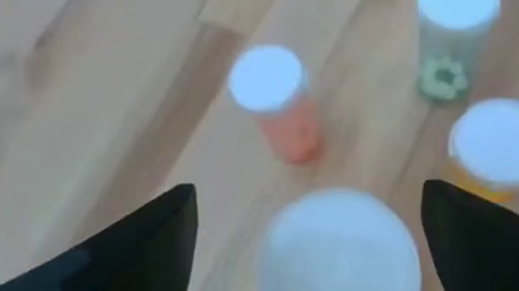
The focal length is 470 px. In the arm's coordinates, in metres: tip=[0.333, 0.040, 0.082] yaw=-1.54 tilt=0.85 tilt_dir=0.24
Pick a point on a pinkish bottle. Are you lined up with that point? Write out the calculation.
Pinkish bottle: pixel (271, 94)
Where the gripper would land if lowered straight down: (321, 230)
Offset right in the image ≈ -0.015 m
Offset up in the image ≈ 0.048 m
Image right, in the arm's axes = (cos(yaw), sin(yaw)) = (cos(-1.54), sin(-1.54)) = (0.031, -1.000)
Image up, in the arm's axes = (-sin(yaw), cos(yaw)) = (1.000, 0.031)
Move = offset right × image right + offset up × image up = -0.015 × (0.031, -1.000) + 0.048 × (1.000, 0.031) = (0.048, 0.016) m
New position = tip + move = (0.333, 0.040) + (0.048, 0.016) = (0.381, 0.056) m
Length of the move = √(0.048² + 0.016²) = 0.051 m
Lined up (within 0.02 m)? 0.051 ≥ 0.02, so no
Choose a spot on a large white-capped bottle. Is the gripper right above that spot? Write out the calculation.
Large white-capped bottle: pixel (339, 275)
Where the gripper would land if lowered straight down: (321, 230)
Offset right in the image ≈ 0.004 m
Offset up in the image ≈ -0.012 m
Image right, in the arm's axes = (cos(yaw), sin(yaw)) = (cos(-1.54), sin(-1.54)) = (0.031, -1.000)
Image up, in the arm's axes = (-sin(yaw), cos(yaw)) = (1.000, 0.031)
Move = offset right × image right + offset up × image up = 0.004 × (0.031, -1.000) + (-0.012) × (1.000, 0.031) = (-0.012, -0.004) m
New position = tip + move = (0.333, 0.040) + (-0.012, -0.004) = (0.321, 0.036) m
Length of the move = √((-0.012)² + (-0.004)²) = 0.013 m
Lined up (within 0.02 m)? 0.013 < 0.02, so yes
